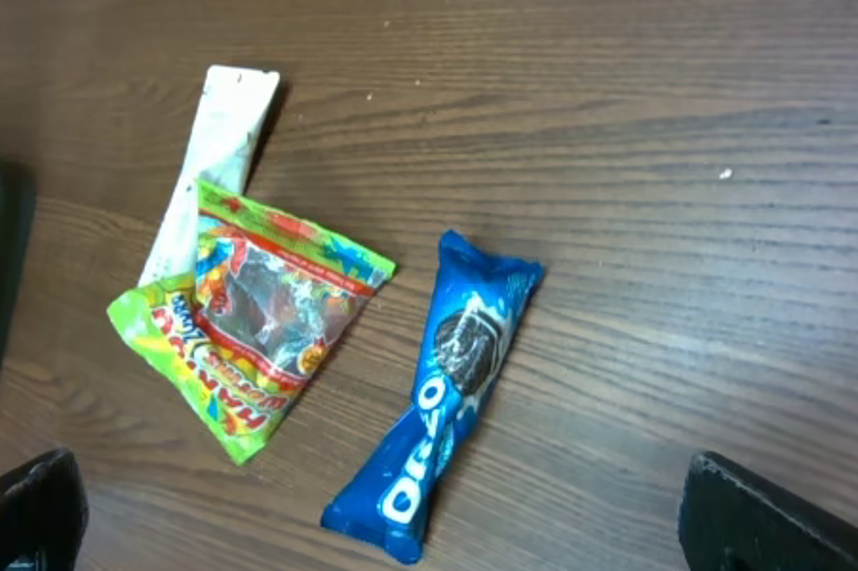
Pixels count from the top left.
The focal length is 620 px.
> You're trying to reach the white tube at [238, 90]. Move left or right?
Looks like left.
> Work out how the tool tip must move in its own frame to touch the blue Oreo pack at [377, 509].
You'd move 0.2 centimetres to the left, 19.3 centimetres down and 17.7 centimetres forward.
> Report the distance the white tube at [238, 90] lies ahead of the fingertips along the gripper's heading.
That'd be 41.5 centimetres.
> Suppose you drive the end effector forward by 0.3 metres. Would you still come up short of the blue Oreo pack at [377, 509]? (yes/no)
No
